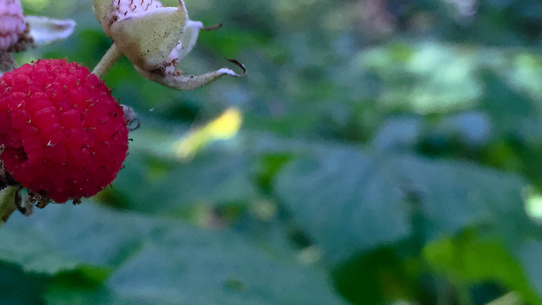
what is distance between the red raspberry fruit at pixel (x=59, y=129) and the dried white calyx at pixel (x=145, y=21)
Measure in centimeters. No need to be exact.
Approximately 2 cm.
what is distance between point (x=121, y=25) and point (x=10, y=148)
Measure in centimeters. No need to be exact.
Approximately 2 cm.
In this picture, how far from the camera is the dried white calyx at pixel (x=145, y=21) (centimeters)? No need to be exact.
Approximately 12 cm.
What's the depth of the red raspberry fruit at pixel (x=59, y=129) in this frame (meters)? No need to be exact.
Approximately 0.12 m.
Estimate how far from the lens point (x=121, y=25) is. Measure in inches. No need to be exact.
Approximately 5 in.
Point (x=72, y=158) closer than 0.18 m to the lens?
Yes.
